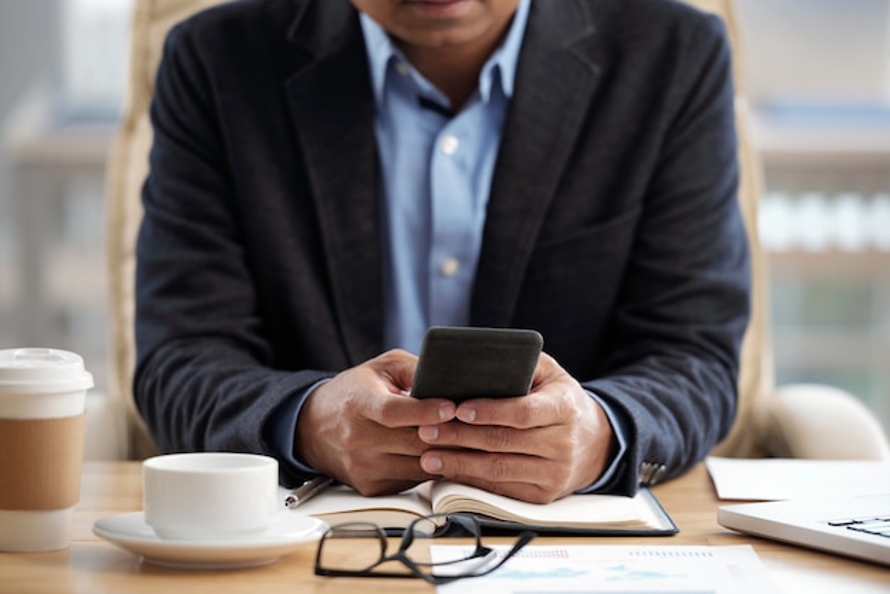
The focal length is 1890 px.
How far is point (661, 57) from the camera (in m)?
1.785
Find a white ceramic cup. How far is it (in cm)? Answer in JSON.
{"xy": [209, 495], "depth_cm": 115.5}
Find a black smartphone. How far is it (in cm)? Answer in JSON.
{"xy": [476, 363], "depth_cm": 127.1}
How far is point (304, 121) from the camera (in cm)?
175.7
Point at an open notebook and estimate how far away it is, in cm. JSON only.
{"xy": [498, 509], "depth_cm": 129.2}
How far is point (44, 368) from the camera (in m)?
1.185
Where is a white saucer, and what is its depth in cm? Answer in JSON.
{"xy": [209, 549], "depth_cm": 113.5}
